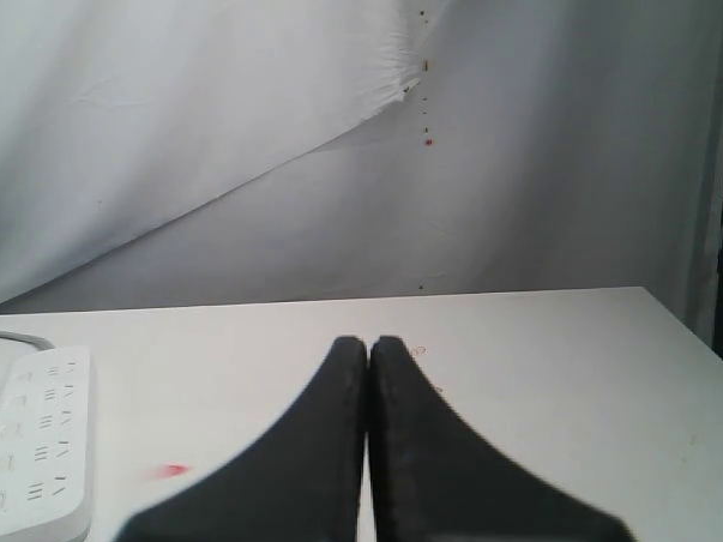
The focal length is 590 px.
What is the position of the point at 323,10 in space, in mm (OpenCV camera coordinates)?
(-56, -381, 851)

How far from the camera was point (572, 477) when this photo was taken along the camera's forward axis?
436 mm

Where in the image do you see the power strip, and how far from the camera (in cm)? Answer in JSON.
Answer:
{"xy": [37, 443], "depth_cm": 45.3}

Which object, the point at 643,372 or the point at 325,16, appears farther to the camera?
the point at 325,16

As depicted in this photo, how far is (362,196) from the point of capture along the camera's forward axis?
3.181ft

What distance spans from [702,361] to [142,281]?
0.832m

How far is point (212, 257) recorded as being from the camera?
1.004m

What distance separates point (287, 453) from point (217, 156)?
0.911 metres

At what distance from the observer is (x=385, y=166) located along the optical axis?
952mm

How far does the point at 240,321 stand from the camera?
0.686 meters

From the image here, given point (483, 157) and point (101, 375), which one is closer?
point (101, 375)

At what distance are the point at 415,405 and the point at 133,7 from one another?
929mm

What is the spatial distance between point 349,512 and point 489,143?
93.8 cm

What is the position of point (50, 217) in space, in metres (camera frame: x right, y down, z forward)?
(-0.503, -0.087, 0.962)

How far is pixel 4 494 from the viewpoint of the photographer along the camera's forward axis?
0.402 meters

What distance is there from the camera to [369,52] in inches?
34.24

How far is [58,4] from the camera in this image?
847 mm

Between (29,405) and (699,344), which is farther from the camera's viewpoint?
(699,344)
